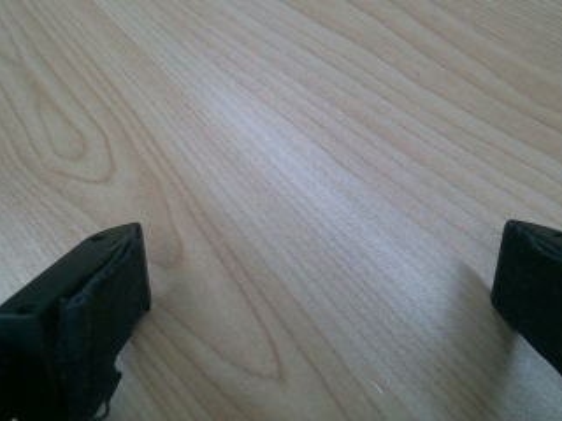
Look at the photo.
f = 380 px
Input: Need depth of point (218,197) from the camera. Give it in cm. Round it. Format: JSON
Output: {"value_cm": 11}
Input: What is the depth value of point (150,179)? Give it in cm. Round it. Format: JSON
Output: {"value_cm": 11}
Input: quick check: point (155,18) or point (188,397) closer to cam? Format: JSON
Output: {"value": "point (188,397)"}
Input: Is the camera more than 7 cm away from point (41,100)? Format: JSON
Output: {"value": true}
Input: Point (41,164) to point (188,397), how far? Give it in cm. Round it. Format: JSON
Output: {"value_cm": 8}
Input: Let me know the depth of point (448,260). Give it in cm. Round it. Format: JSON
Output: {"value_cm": 10}
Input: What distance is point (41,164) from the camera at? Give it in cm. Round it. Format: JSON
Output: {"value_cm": 12}
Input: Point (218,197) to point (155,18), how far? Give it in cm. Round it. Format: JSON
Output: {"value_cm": 9}
